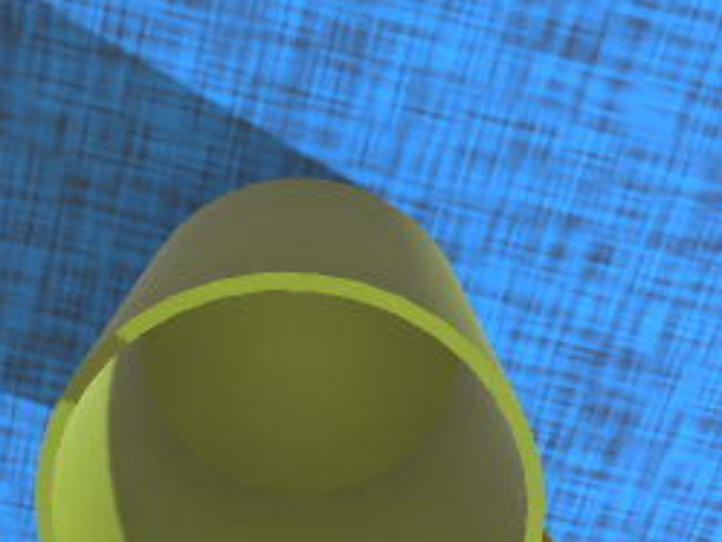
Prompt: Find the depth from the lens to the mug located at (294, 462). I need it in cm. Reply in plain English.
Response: Relative to the camera, the mug located at (294, 462) sits at a depth of 26.2 centimeters.

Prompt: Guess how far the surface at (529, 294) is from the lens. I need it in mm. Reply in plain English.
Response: The estimated depth of the surface at (529, 294) from the camera is 256 millimeters.

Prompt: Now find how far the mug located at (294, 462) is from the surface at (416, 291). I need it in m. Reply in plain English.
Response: The distance of the surface at (416, 291) from the mug located at (294, 462) is about 0.109 meters.

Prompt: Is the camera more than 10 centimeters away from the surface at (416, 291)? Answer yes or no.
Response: yes

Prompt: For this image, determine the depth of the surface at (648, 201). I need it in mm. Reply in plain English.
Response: Measured from the camera, the surface at (648, 201) is 250 millimeters away.

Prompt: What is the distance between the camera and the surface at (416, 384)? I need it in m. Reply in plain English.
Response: In this image, the depth of the surface at (416, 384) is roughly 0.257 meters.

